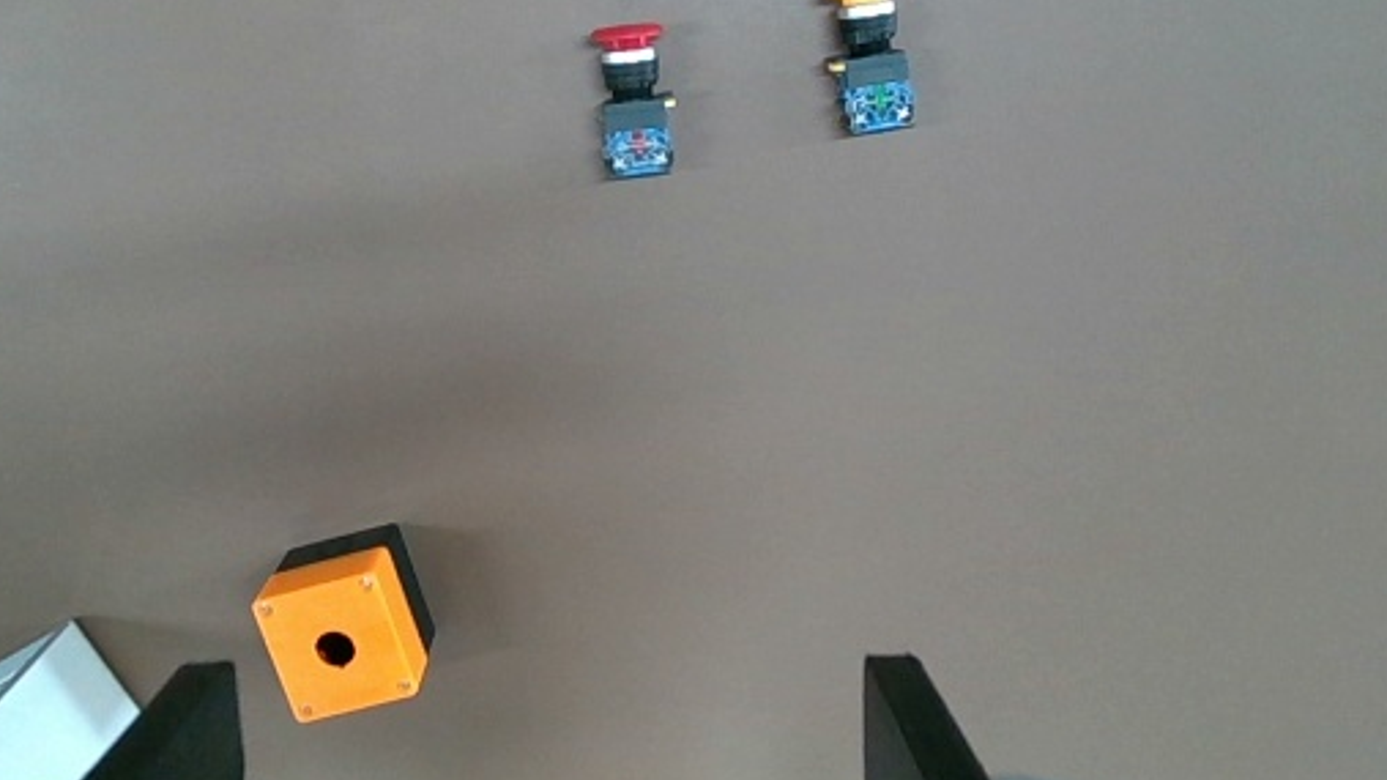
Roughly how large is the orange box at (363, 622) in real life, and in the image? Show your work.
True span ≈ 8.5 cm
Endpoints: (266, 646), (420, 608)
Span in pixels = √((420 − 266)² + (646 − 608)²) = 159 px
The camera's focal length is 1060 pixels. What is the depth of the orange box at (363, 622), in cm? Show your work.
Distance from the camera = focal length × true span ÷ span in pixels = 1060 × 8.5 ÷ 159 = 56.7 cm
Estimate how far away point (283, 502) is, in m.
0.624
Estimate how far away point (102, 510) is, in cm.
62.6
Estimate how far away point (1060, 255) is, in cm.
58.7
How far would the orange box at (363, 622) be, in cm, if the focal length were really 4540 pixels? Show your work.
Distance from the camera = focal length × true span ÷ span in pixels = 4540 × 8.5 ÷ 159 = 242.7 cm
